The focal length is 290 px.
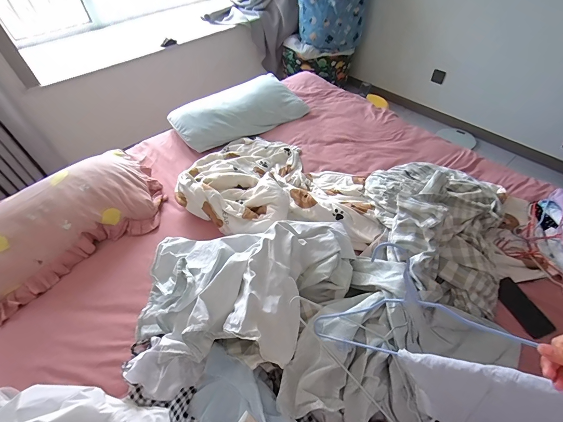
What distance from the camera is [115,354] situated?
796 mm

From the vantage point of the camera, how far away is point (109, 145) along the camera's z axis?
6.817 ft

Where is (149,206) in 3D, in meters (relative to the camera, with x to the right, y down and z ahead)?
(-0.502, -0.019, 1.118)

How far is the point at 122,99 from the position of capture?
2092 mm

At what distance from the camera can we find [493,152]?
222.9cm

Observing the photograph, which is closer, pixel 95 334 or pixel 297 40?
pixel 95 334

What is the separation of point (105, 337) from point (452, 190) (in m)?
1.220

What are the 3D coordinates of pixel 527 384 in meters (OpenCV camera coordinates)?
(0.349, 0.245, 0.414)

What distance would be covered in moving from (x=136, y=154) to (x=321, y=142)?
34.96 inches

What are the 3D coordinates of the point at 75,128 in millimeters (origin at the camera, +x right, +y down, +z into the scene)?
(-1351, -539, 1916)

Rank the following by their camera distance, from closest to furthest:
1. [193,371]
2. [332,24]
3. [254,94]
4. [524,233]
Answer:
[193,371]
[524,233]
[254,94]
[332,24]

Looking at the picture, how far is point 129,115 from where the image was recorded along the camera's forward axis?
214.6 centimetres

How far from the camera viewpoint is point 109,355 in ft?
2.603

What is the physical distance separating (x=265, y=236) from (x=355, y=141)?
88.9 centimetres

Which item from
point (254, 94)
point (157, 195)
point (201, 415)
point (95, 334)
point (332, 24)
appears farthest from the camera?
point (332, 24)

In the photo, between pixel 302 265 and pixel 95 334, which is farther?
pixel 95 334

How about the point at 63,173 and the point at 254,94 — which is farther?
the point at 254,94

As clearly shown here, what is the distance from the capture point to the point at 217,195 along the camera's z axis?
99.9cm

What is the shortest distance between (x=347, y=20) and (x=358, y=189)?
192.1 centimetres

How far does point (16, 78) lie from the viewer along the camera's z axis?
1.635 m

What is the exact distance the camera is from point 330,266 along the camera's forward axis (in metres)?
0.748

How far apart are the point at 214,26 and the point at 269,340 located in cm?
254.4

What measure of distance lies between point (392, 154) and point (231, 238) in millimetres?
864
